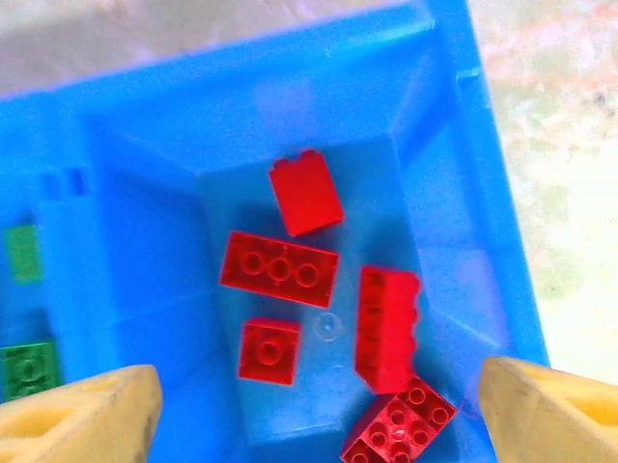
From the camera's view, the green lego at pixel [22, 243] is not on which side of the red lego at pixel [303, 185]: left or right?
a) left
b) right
b)
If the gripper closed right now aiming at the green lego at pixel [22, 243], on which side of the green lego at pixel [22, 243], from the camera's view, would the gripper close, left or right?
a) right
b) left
a)
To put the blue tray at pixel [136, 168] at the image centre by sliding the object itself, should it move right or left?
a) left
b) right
b)
